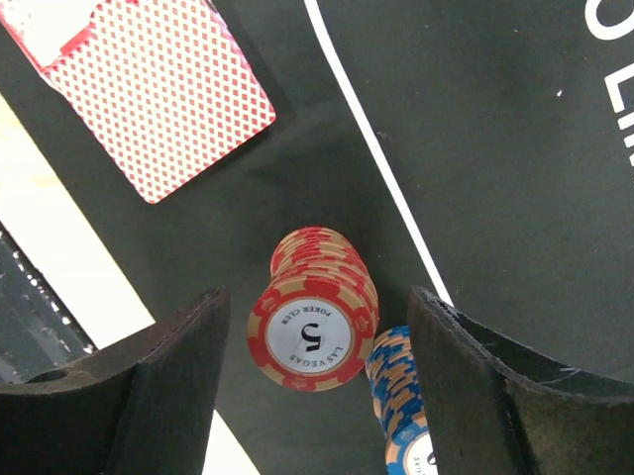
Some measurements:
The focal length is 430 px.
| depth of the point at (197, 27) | 15 cm |
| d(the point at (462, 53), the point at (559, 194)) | 7 cm |
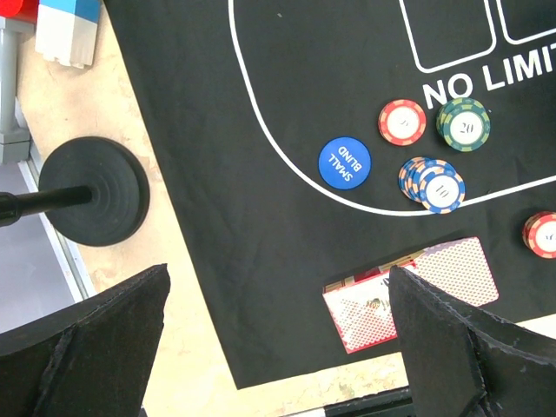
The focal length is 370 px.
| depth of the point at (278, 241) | 37 cm |
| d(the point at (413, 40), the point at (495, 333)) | 31 cm |
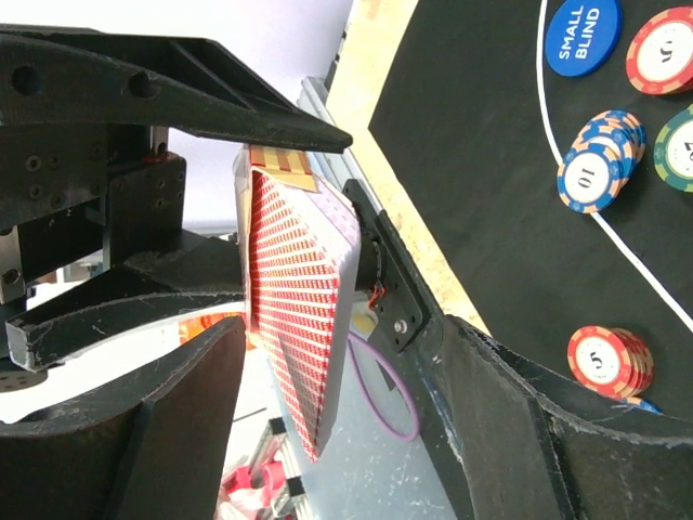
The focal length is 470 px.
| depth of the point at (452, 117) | 40 cm |
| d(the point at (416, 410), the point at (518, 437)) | 40 cm |
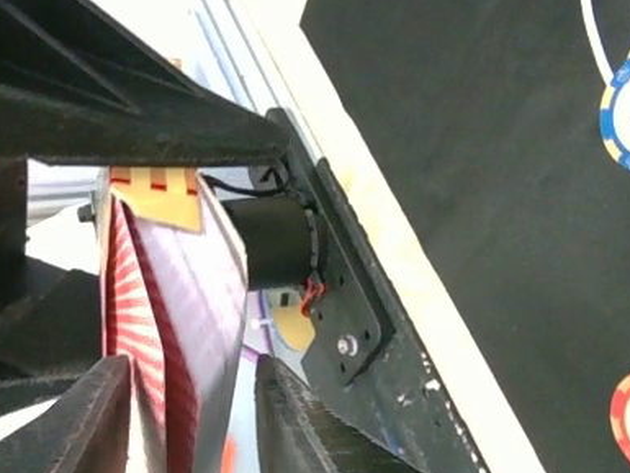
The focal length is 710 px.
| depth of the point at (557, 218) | 32 cm |
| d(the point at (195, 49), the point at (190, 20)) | 3 cm |
